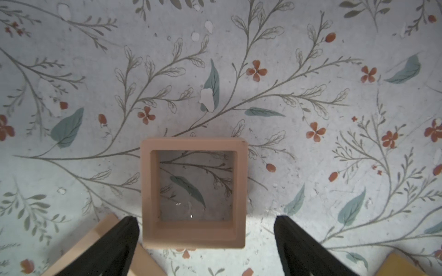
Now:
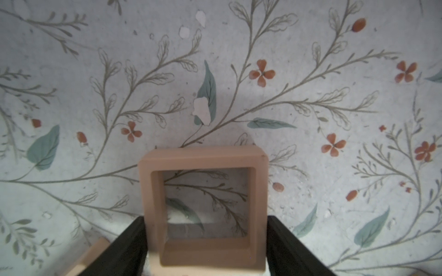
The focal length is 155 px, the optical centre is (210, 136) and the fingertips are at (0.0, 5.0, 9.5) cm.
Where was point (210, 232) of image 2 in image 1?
[210, 209]
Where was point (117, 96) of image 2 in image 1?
[136, 85]
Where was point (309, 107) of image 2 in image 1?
[294, 99]
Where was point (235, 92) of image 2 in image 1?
[235, 85]
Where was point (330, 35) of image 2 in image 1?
[309, 44]
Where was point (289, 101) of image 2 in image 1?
[278, 94]
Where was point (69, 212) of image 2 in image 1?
[83, 188]
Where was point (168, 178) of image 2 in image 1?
[176, 157]
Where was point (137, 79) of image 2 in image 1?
[154, 72]
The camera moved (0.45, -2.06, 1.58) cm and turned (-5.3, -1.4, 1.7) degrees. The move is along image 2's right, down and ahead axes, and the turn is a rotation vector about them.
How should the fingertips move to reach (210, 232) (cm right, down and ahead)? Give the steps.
Same point in image 1: (210, 209)
Lens distortion: small
With the camera's turn undone = (210, 209) rotated by (5.3, 1.4, -1.7) degrees = (216, 192)
Disparity in y = 192 - 232 = -40 px
Pixels from centre = 192 - 136 = 56 px
Depth = (focal length * move down - pixels from centre * move ahead) / disparity = (155 * (-2.06) - 56 * 1.58) / (-40) = (-319.3 - 88.48) / (-40) = -407.78 / (-40) = 10.2 cm
Right of the camera ≈ 0.0 cm
Down from the camera ≈ 5.9 cm
Offset = (right, down, depth) - fingertips = (0.0, 5.9, 10.2) - (0.0, 5.0, 9.5) = (0.0, 0.9, 0.7) cm
Between the fingers? maybe
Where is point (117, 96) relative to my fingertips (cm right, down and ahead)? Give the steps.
Same point in image 1: (136, 85)
Lens distortion: small
With the camera's turn undone = (136, 85) rotated by (5.3, 1.4, -1.7) degrees = (136, 72)
Disparity in y = 72 - 96 = -24 px
Pixels from centre = 72 - 136 = -64 px
Depth = (focal length * move down - pixels from centre * move ahead) / disparity = (155 * (-2.06) - (-64) * 1.58) / (-24) = (-319.3 - (-101.12)) / (-24) = -218.18 / (-24) = 9.1 cm
Right of the camera ≈ -5.4 cm
Down from the camera ≈ -2.2 cm
Offset = (right, down, depth) - fingertips = (-5.4, -2.2, 9.1) - (0.0, 5.0, 9.5) = (-5.4, -7.2, -0.4) cm
Between the fingers? no
